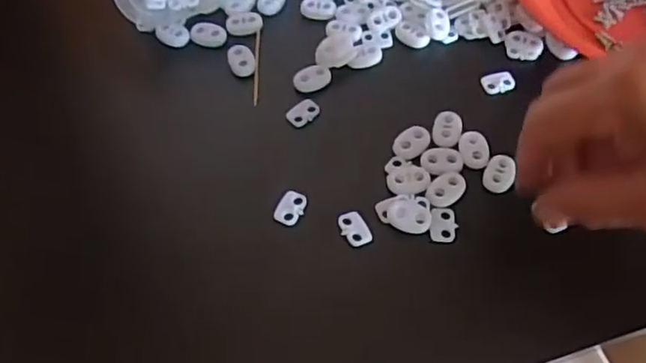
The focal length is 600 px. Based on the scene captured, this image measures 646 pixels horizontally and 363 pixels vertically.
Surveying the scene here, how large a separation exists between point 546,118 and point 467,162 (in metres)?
0.07

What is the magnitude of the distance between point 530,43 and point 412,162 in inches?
4.44

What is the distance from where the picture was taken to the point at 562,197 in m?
0.26

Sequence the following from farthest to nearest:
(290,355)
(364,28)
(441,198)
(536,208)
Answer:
(290,355) > (364,28) > (441,198) > (536,208)

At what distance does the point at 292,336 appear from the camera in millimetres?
603

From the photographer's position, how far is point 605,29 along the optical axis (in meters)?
0.37

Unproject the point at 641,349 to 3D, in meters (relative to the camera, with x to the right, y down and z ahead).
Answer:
(0.220, 0.116, 0.413)

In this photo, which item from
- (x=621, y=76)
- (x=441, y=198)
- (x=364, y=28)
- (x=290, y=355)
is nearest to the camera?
(x=621, y=76)

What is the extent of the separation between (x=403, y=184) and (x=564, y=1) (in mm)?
179

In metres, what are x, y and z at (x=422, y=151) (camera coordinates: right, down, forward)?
(0.054, -0.016, 0.322)

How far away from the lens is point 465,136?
0.33 meters

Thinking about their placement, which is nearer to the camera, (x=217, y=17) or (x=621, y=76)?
(x=621, y=76)

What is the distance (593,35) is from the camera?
36.4 cm

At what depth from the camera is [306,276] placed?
61.7 centimetres

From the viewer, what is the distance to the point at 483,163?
31.8 cm

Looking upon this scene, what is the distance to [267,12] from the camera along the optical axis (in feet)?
1.25

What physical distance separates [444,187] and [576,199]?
71 millimetres

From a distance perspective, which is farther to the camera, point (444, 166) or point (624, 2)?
point (624, 2)

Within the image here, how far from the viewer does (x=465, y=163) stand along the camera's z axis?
1.047ft

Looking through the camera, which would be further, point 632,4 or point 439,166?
point 632,4

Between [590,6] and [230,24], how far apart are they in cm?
22.8

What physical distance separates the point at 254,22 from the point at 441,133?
0.454 ft

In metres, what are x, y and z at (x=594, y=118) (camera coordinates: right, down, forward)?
(0.105, -0.024, 0.231)
